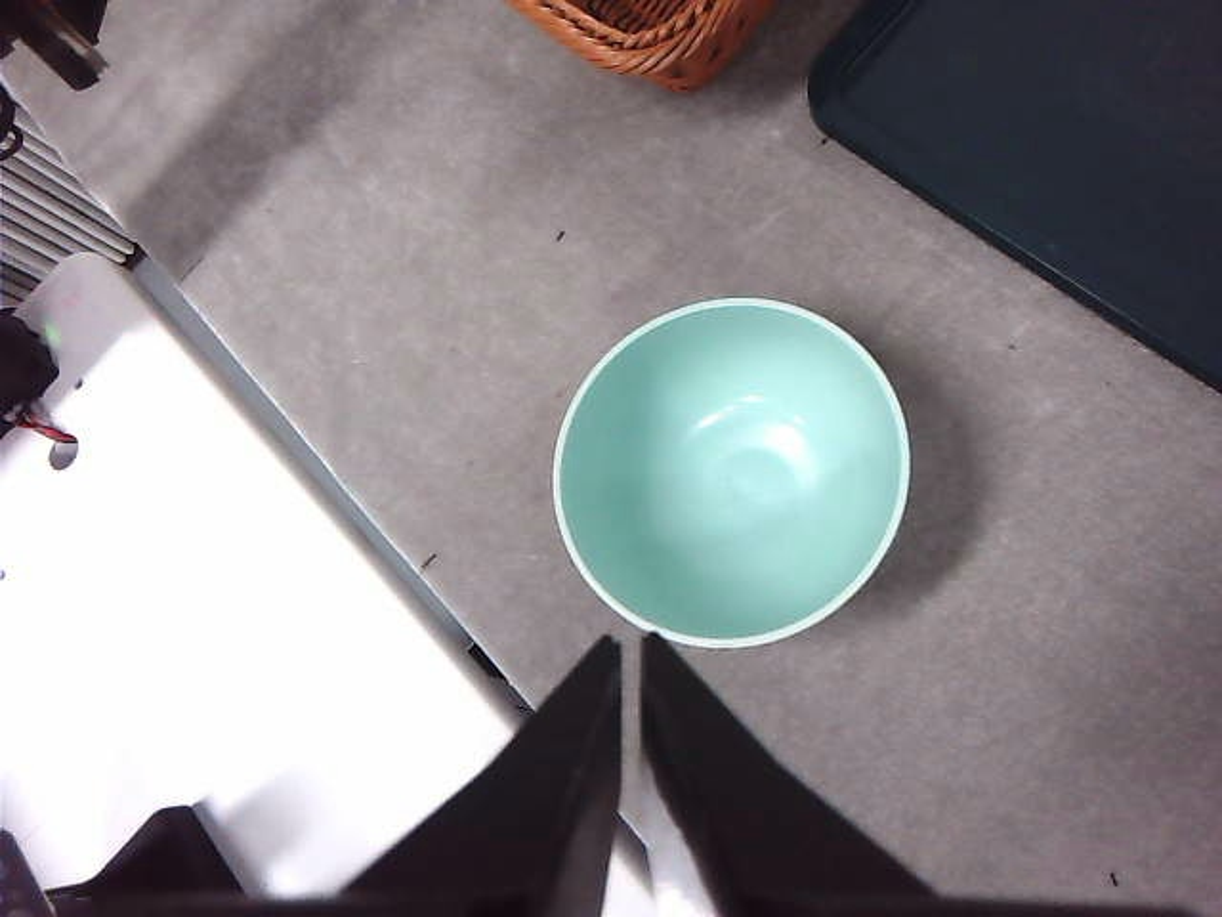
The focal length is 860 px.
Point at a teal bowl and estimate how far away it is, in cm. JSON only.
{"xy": [732, 470], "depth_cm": 33.9}
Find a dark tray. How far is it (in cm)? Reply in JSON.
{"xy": [1070, 155], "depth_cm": 32.9}
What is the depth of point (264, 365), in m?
0.43
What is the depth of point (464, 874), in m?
0.07
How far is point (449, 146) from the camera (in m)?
0.43
